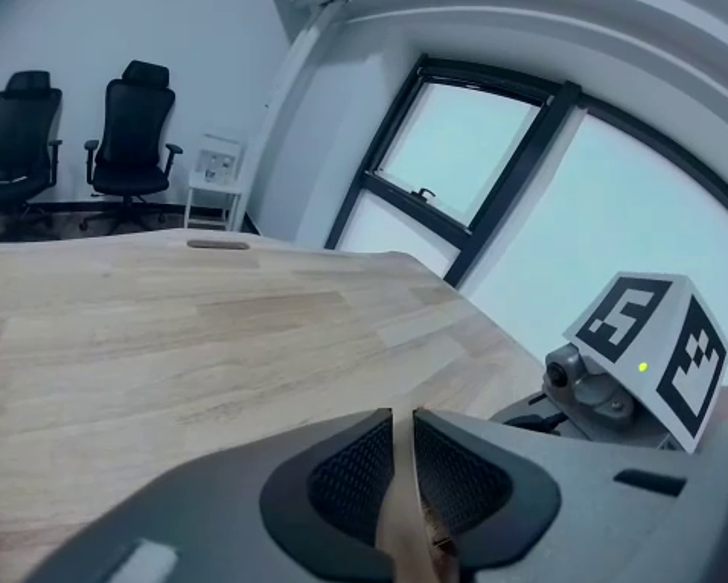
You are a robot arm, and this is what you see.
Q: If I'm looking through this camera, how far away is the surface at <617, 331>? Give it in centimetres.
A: 7.9
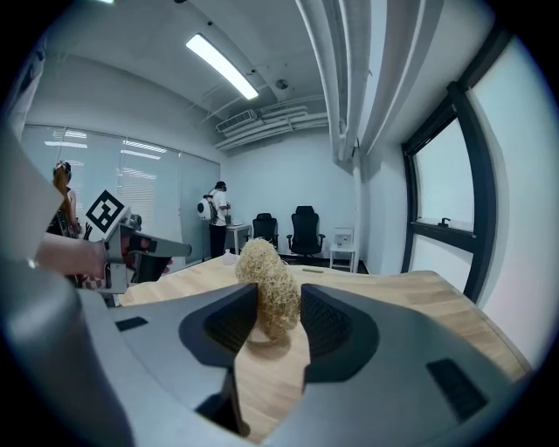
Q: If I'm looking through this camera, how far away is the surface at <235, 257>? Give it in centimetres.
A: 85.1
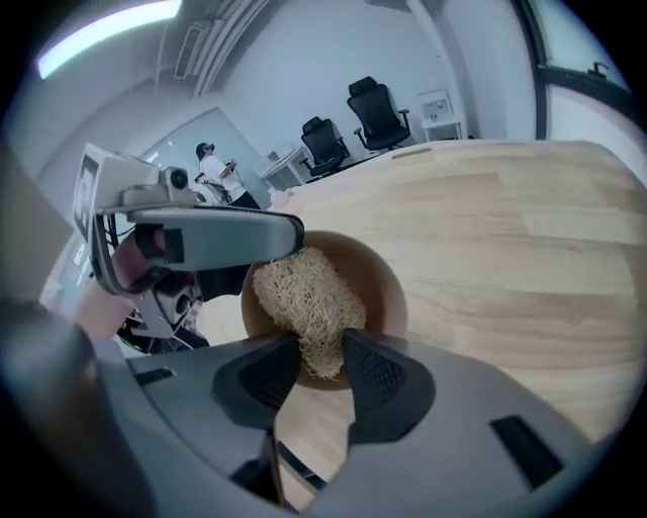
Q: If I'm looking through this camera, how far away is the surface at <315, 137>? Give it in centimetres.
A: 187.5
